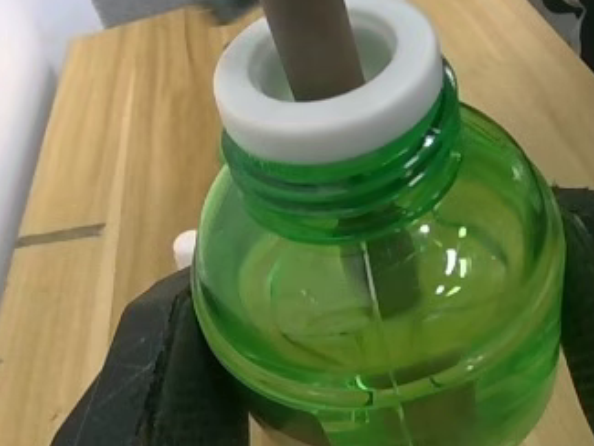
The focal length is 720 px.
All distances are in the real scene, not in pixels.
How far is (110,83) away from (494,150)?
1.203 feet

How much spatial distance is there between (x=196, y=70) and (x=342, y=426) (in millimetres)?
347

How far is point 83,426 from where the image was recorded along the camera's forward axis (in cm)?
6.9

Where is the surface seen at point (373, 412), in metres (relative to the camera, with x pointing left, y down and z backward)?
(-0.008, 0.020, -0.076)

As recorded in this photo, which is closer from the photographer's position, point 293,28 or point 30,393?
point 293,28

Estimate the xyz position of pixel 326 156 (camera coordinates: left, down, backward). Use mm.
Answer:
(-3, -6, -67)

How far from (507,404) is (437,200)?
26mm

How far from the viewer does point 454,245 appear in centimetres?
7.4

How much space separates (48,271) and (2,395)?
0.059 meters

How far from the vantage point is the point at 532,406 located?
8.5 cm

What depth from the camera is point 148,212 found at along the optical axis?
0.310 m

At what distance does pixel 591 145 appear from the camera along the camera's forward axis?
284 mm

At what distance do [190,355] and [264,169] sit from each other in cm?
2.3

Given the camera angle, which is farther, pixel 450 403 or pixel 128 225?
pixel 128 225

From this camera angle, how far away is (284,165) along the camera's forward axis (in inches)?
2.69

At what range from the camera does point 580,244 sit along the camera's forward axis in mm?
78

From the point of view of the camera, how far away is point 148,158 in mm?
342

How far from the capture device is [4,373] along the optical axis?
0.262 m

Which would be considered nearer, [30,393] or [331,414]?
[331,414]

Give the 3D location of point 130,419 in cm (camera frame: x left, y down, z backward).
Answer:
(1.5, 1.8, -6.8)

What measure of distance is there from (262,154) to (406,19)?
0.020 metres
